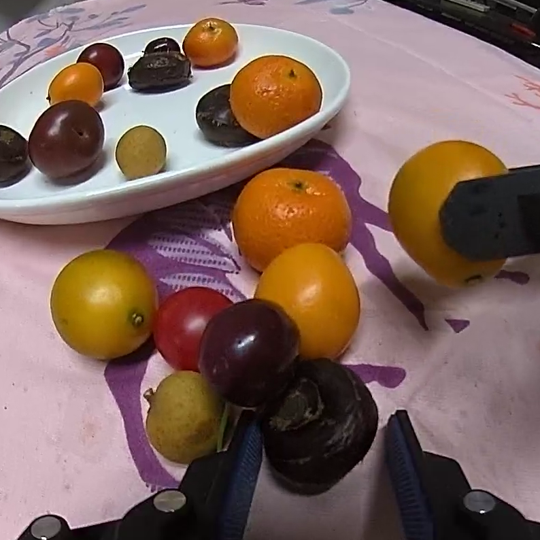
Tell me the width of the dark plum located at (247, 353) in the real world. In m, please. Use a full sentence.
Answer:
The estimated width of the dark plum located at (247, 353) is 0.024 m.
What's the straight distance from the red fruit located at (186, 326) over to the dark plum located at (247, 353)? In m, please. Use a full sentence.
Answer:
The 3D distance between the red fruit located at (186, 326) and the dark plum located at (247, 353) comes to 0.033 m.
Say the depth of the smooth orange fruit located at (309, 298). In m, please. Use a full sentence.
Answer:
The distance from the camera to the smooth orange fruit located at (309, 298) is 0.122 m.
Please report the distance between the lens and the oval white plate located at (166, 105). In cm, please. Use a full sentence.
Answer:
In camera coordinates, the oval white plate located at (166, 105) has a depth of 23.7 cm.
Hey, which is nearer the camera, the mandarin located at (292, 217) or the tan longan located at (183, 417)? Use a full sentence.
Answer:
Looking at the mandarin located at (292, 217) and the tan longan located at (183, 417), the camera sits closer to the tan longan.
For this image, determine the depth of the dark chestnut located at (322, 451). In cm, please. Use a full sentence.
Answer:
In this image, the depth of the dark chestnut located at (322, 451) is roughly 10.2 cm.
